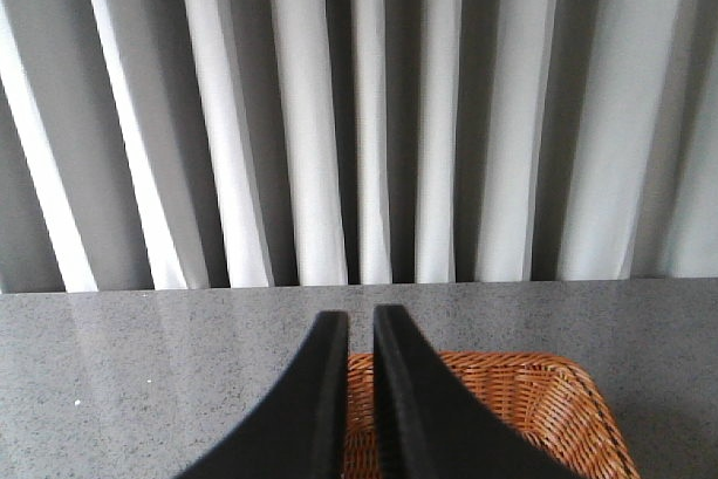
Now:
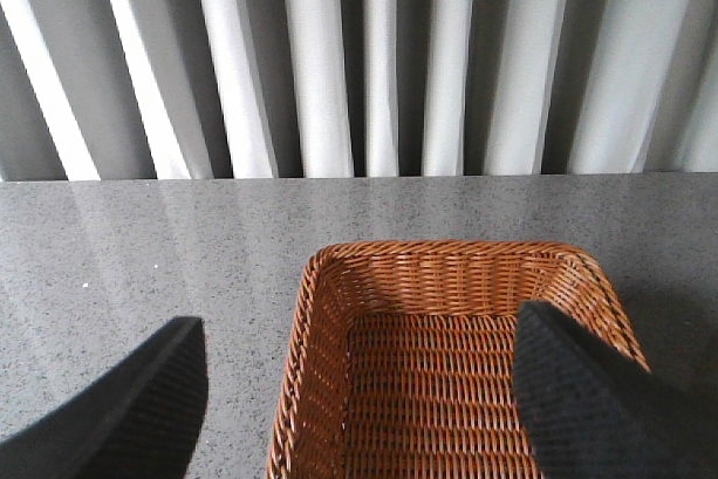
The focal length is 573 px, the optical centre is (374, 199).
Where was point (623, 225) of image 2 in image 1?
[614, 332]
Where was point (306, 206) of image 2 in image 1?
[301, 316]
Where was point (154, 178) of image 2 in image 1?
[151, 289]
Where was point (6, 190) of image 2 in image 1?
[4, 302]
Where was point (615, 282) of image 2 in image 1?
[609, 394]
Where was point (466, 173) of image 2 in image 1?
[458, 280]
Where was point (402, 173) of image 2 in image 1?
[395, 280]
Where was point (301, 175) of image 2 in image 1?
[296, 282]
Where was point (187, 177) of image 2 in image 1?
[184, 287]
